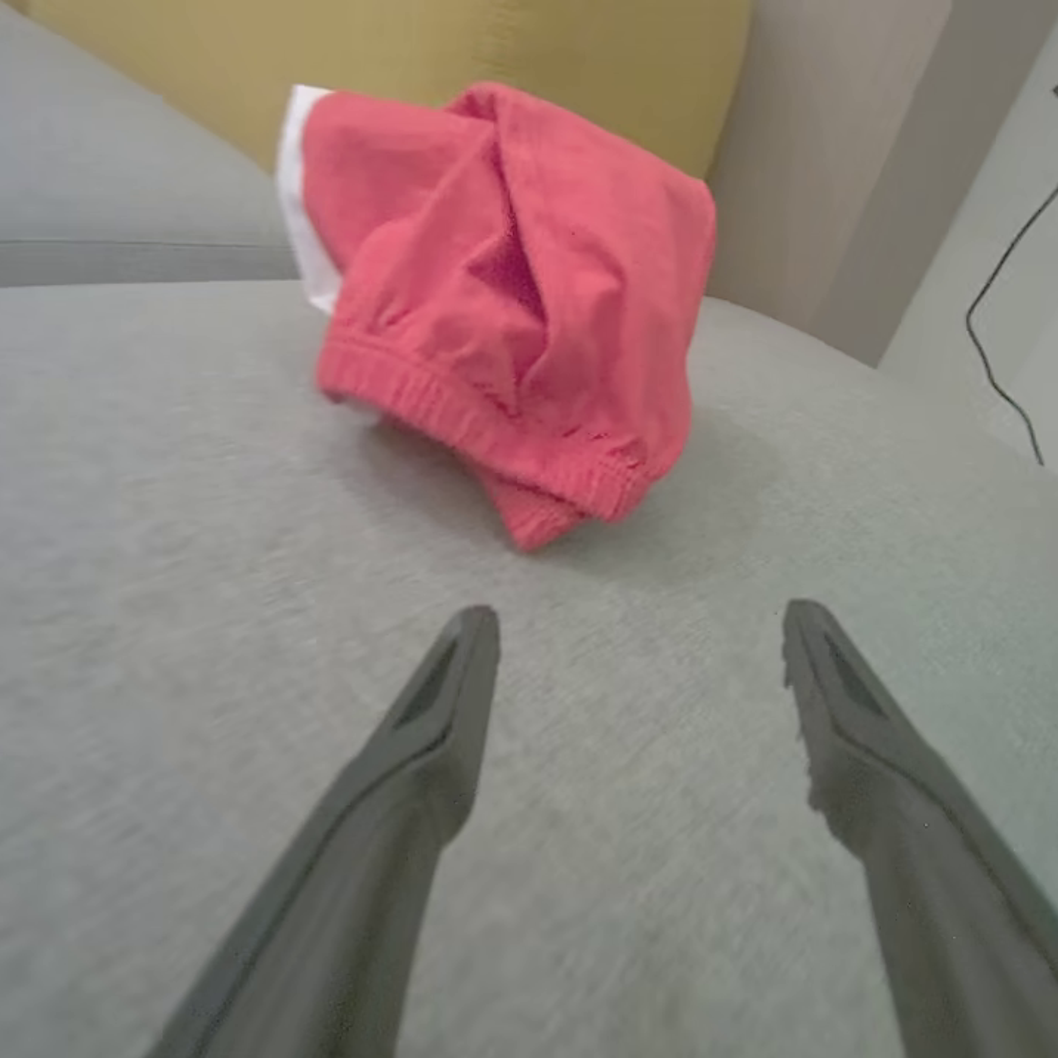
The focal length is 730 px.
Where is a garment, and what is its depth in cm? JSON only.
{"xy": [585, 234], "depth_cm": 19.2}
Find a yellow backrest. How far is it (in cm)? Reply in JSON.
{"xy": [631, 61], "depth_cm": 56.8}
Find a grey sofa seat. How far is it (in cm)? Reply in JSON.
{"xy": [86, 571], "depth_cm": 17.9}
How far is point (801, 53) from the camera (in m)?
0.639
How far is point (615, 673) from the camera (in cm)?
20.8
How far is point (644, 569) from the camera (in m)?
0.253
